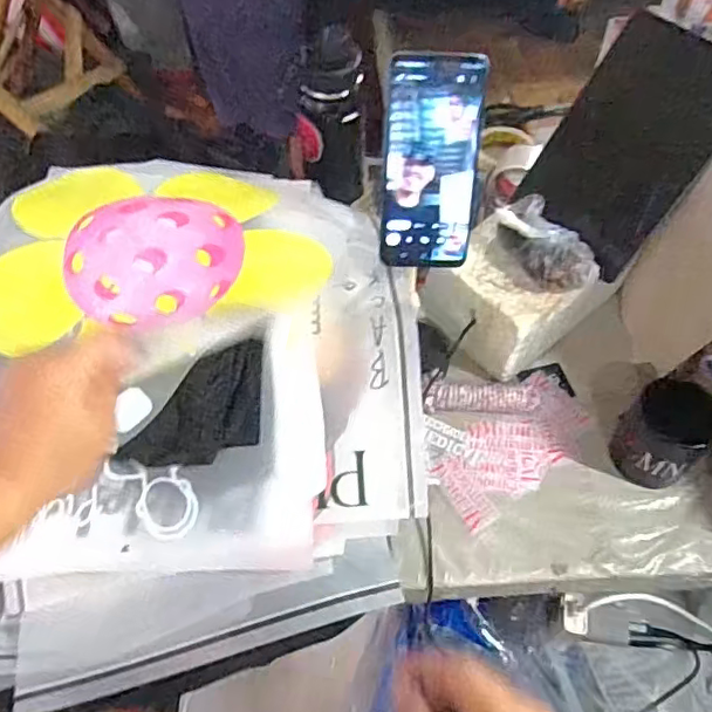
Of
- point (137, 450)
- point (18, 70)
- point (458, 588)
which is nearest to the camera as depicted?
point (137, 450)

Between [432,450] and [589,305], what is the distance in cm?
30.6

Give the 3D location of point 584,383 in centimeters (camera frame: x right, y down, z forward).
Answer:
(28.0, 3.4, 79.9)

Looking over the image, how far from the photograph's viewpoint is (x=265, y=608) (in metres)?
0.517

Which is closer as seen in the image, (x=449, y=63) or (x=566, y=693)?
(x=449, y=63)

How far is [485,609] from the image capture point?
28.40 inches

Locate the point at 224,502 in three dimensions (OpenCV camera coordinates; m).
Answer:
(-0.097, 0.109, 0.484)

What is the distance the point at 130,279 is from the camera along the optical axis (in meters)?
0.540

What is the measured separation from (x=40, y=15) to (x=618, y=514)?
8.662 ft

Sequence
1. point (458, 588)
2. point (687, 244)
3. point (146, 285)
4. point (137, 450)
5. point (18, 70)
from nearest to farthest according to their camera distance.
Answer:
point (137, 450) → point (146, 285) → point (458, 588) → point (687, 244) → point (18, 70)

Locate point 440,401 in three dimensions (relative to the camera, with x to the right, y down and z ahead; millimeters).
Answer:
(97, 52, 748)

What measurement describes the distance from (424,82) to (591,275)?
1.013 feet

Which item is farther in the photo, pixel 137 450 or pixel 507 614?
pixel 507 614

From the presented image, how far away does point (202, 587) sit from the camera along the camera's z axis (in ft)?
1.706

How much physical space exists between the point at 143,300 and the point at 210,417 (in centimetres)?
11.9

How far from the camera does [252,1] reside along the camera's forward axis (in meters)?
1.229

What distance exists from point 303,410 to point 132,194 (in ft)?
0.856

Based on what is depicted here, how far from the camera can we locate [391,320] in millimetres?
561

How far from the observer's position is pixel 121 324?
52.1 centimetres

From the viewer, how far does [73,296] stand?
0.532 metres

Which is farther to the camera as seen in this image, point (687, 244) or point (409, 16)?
point (409, 16)

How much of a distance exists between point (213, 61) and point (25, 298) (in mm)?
946

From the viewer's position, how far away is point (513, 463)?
2.354 ft
